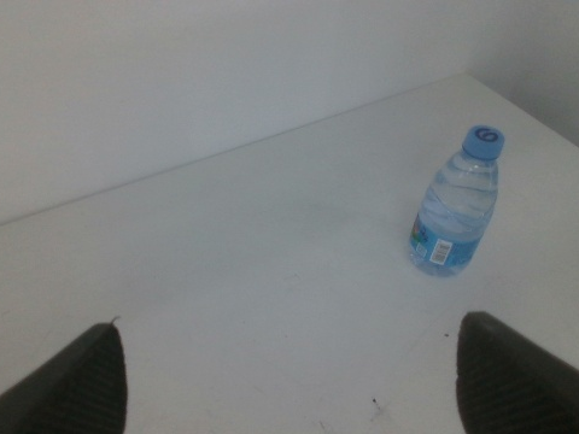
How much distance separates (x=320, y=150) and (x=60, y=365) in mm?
621

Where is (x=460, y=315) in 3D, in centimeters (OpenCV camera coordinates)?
(16.4, 9.5, 53.0)

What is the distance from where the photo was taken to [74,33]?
0.493 meters

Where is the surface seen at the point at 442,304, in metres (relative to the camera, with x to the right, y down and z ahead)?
(0.149, 0.086, 0.538)

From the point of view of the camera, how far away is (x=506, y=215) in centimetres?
63.1

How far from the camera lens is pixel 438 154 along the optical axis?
70.2 centimetres

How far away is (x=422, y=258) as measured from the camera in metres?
0.554

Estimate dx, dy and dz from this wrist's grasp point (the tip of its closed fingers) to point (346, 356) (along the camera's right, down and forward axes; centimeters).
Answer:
(5.0, 9.6, 37.4)

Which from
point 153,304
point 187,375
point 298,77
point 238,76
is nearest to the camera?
point 187,375

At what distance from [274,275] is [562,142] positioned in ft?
1.466

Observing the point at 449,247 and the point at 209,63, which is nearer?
the point at 449,247

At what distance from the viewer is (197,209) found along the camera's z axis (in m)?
0.614

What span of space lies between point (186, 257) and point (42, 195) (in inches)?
6.88

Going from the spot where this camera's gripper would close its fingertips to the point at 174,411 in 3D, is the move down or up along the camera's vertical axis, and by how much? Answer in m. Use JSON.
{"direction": "down", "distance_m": 0.131}

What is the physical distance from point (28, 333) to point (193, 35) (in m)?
0.329

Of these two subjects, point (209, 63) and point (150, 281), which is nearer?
point (150, 281)

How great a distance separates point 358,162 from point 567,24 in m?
0.444

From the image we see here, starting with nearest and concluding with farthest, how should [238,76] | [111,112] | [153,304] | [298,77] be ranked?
1. [153,304]
2. [111,112]
3. [238,76]
4. [298,77]

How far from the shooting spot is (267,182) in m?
0.650

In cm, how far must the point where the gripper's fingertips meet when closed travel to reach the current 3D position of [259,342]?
39.0

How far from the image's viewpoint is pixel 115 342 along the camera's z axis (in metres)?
0.107

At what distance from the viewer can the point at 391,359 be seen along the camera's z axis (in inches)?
19.37

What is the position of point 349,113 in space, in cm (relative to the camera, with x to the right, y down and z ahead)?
(8.3, -14.3, 75.8)

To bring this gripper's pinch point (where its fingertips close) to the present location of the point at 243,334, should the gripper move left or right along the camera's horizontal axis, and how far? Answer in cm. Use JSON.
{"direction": "left", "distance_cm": 4.5}

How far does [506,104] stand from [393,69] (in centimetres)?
17.3

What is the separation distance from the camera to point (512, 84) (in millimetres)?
956
